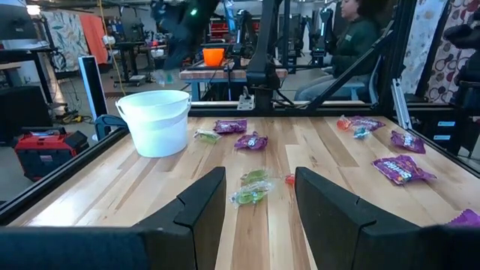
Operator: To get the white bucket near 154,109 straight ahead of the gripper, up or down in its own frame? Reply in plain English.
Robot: Go down.
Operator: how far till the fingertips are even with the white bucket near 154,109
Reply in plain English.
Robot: Around 36 cm to go.
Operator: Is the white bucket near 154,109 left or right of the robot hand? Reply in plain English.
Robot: Should be left.
